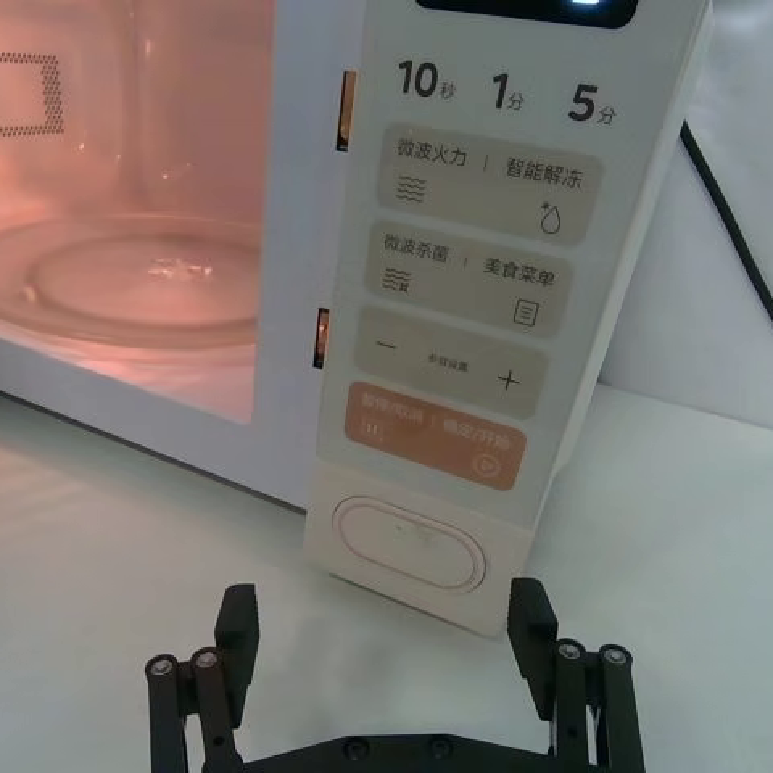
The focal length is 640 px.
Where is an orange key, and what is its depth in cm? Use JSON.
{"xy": [432, 442], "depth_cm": 20.5}
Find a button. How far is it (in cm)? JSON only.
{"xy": [409, 548], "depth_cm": 22.8}
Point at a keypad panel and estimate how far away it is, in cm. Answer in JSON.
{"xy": [483, 305], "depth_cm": 18.0}
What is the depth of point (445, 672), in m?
0.230
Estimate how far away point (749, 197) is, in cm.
39.4
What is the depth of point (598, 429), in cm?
41.9
